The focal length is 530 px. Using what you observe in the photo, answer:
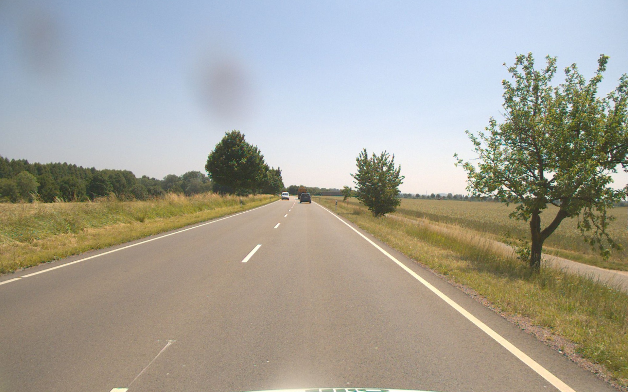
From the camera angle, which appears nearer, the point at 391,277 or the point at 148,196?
the point at 391,277

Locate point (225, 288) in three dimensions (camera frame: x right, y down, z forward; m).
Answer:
(-1.54, 1.50, 8.68)

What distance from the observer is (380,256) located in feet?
44.2

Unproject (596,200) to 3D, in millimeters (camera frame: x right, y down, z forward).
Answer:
(6693, 167, 12745)

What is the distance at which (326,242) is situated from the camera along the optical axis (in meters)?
17.1

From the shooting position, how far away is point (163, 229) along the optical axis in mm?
21238

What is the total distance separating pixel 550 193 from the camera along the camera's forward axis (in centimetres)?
1258

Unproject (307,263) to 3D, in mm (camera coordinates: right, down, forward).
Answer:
(-263, 1528, 11972)

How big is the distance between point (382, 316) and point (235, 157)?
191 feet

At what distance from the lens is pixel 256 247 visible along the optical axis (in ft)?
50.4

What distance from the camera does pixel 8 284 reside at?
28.9 ft

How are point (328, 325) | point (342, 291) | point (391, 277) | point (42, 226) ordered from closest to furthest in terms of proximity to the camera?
point (328, 325)
point (342, 291)
point (391, 277)
point (42, 226)

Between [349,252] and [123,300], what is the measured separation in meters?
7.64

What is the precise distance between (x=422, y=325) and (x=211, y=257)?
770 centimetres

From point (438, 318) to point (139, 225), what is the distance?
713 inches

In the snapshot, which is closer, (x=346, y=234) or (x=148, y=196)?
(x=346, y=234)

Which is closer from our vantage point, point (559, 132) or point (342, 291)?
point (342, 291)

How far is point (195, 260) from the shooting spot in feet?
39.9

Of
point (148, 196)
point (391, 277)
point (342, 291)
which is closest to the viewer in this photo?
point (342, 291)

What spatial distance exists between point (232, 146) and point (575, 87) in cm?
5343

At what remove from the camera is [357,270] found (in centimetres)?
1078

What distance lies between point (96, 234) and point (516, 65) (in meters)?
13.9

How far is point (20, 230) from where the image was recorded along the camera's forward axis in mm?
14482
